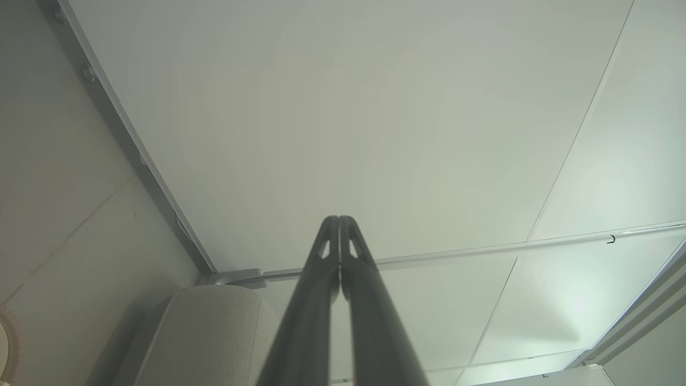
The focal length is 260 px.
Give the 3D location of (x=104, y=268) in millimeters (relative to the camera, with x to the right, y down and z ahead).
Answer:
(-526, 183, 563)

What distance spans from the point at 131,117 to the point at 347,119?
1.673 feet

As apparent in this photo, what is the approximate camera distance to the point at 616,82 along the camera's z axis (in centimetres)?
53.6

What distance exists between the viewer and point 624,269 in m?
0.926

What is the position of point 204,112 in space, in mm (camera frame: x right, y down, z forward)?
(-315, -171, 603)

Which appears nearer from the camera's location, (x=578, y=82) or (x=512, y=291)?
(x=578, y=82)

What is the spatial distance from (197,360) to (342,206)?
482mm

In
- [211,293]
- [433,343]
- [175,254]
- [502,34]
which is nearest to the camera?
[502,34]

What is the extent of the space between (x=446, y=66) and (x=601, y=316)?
1426 millimetres

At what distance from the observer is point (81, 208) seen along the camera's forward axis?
1.719 ft

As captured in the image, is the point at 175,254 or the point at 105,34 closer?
the point at 105,34

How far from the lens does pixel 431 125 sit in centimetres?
61.4

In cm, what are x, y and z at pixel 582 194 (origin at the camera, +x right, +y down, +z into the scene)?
(69.4, 2.4, 72.7)

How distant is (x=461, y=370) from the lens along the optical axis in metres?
1.341

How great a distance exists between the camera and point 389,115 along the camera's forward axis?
0.605 metres

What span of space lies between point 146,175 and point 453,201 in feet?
2.888

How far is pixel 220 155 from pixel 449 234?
2.330 feet

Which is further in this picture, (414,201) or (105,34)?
(414,201)

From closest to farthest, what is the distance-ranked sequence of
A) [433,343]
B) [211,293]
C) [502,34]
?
[502,34]
[211,293]
[433,343]

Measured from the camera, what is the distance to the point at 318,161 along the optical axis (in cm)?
68.3

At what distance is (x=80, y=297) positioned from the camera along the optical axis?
498mm

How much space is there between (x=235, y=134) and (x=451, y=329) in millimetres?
1164

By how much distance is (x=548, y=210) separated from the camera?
762 millimetres
